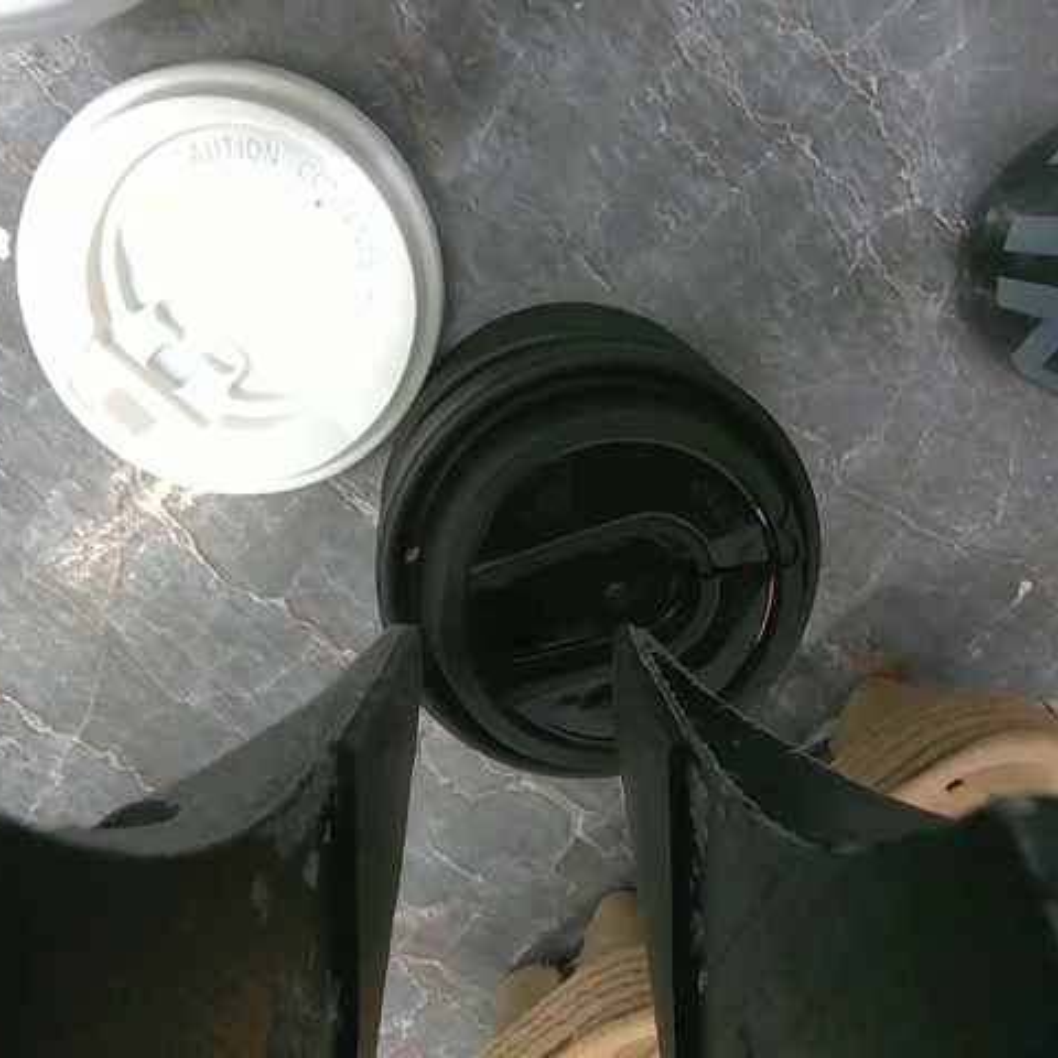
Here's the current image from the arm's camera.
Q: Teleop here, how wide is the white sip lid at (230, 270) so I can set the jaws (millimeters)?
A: 85 mm
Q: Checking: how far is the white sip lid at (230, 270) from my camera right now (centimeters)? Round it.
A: 17 cm
